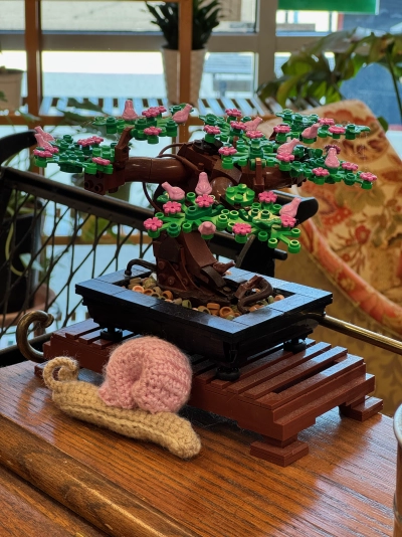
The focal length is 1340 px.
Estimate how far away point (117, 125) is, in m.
0.768
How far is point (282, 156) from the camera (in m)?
0.729
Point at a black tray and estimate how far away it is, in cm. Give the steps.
Location: (202, 324)
Opposite edges: (87, 308), (315, 326)
Size in pixels = sqrt((315 - 87)^2 + (326 - 308)^2) = 229 px
Actual size: about 12.9 cm
Depth = focal length * actual size / size in pixels = 1340 * 12.9 / 229 = 75.5 cm
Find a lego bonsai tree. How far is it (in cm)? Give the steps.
Location: (212, 186)
Opposite edges: (37, 162), (369, 186)
Size in pixels = sqrt((369 - 37)^2 + (186 - 162)^2) = 333 px
Actual size: about 18.6 cm
Depth = focal length * actual size / size in pixels = 1340 * 18.6 / 333 = 74.8 cm
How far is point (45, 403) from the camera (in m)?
0.786
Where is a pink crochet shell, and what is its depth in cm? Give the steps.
Location: (147, 376)
Opposite edges: (105, 377), (191, 375)
Size in pixels = sqrt((191 - 105)^2 + (377 - 375)^2) = 86 px
Actual size: about 4.7 cm
Depth = focal length * actual size / size in pixels = 1340 * 4.7 / 86 = 73.2 cm
